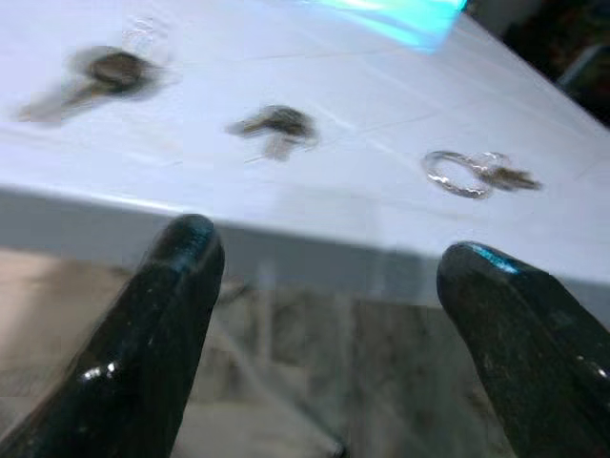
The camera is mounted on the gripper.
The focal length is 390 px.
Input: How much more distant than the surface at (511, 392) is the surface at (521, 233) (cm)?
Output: 19.5
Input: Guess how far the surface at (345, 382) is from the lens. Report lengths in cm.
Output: 95.5
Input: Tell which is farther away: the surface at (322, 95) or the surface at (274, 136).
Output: surface at (322, 95)
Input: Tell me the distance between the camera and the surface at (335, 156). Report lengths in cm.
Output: 27.1
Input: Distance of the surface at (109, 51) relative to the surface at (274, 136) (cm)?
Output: 14.2
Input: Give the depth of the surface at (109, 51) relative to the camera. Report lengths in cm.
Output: 28.3
